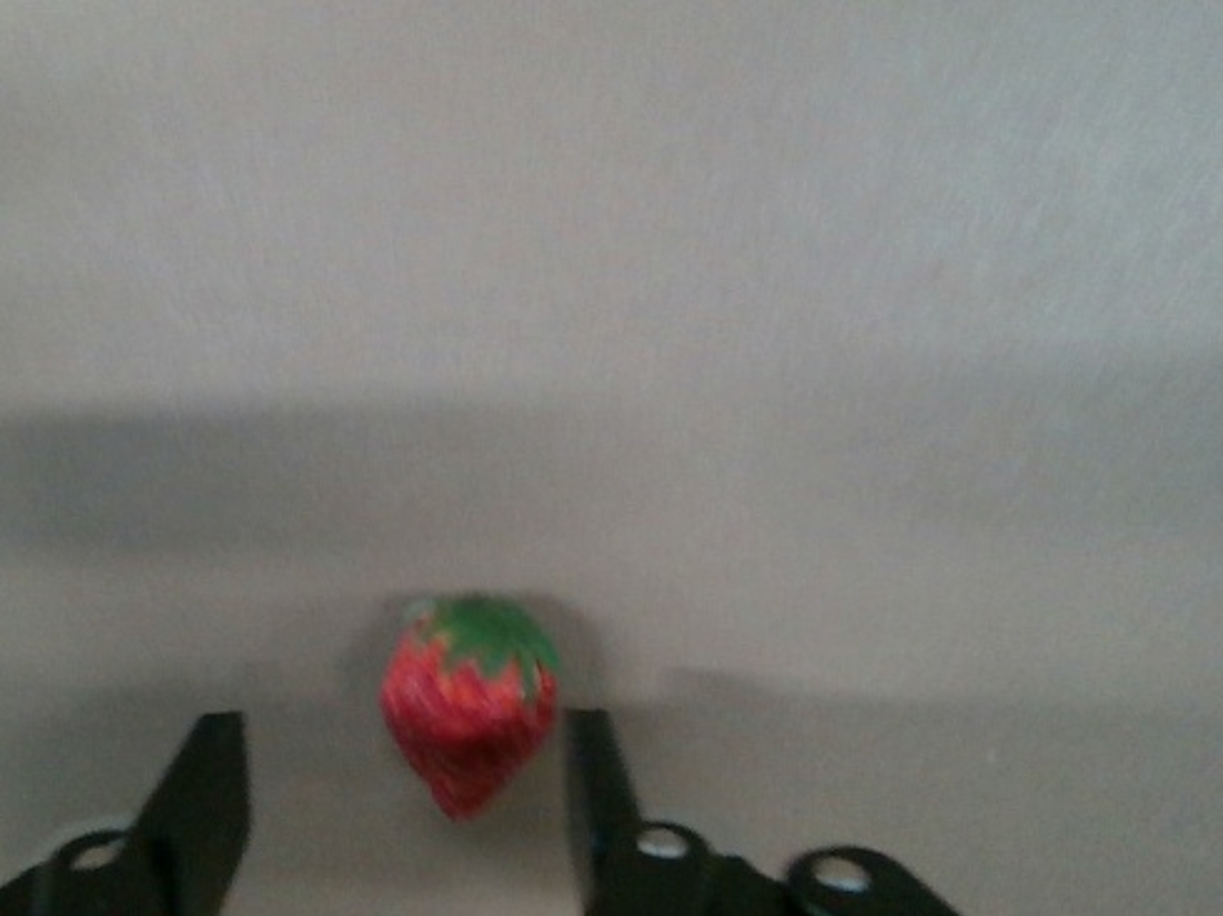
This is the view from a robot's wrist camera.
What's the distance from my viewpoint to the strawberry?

16.5 centimeters

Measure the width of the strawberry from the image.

3.2 centimeters

